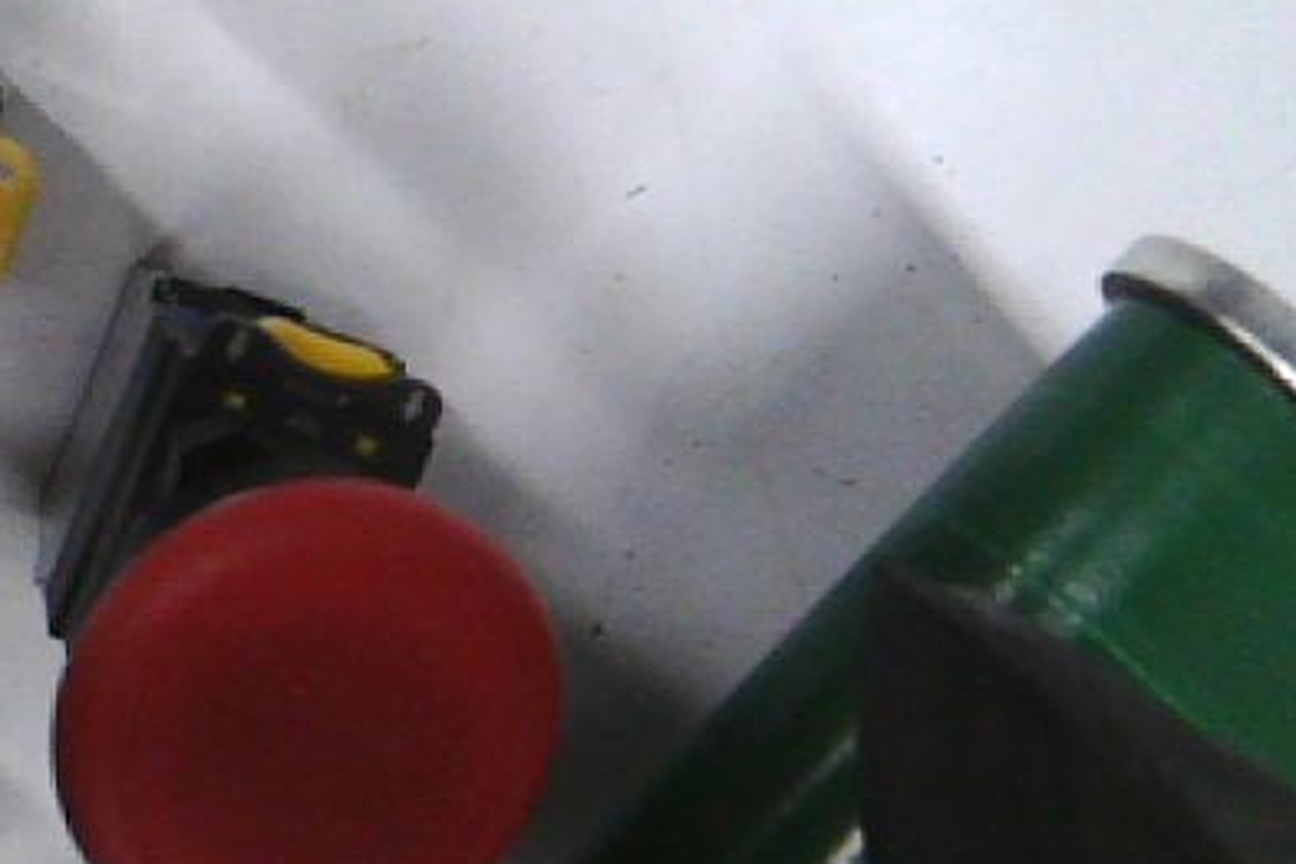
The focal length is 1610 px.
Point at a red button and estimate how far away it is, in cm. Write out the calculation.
Pixel: (308, 700)
Edges: (57, 717), (555, 717)
Apparent span = 555 - 57 = 498 px
Real span: about 3.7 cm
Distance from the camera = focal length * real span / apparent span = 1610 * 3.7 / 498 = 12.0 cm
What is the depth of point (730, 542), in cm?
21.2
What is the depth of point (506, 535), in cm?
20.4
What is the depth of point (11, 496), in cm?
18.8
